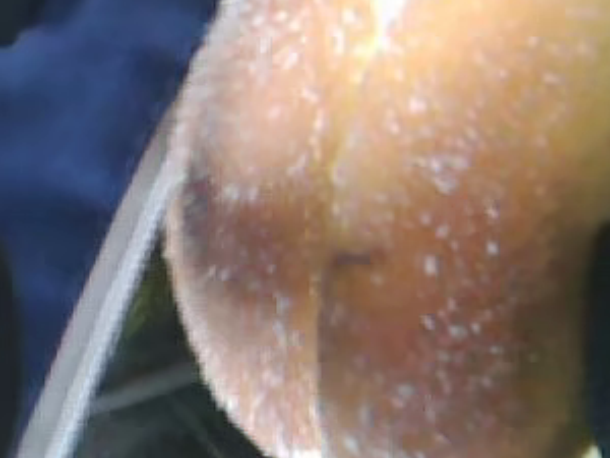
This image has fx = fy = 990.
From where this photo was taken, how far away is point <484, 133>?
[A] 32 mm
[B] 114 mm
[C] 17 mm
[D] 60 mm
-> B
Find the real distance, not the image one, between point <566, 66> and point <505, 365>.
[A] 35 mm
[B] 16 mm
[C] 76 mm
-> A
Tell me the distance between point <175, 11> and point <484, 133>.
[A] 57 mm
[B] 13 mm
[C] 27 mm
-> A
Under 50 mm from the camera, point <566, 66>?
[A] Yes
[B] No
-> B
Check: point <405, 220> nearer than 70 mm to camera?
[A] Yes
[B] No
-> B
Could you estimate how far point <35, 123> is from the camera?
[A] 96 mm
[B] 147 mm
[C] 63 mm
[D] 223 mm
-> B
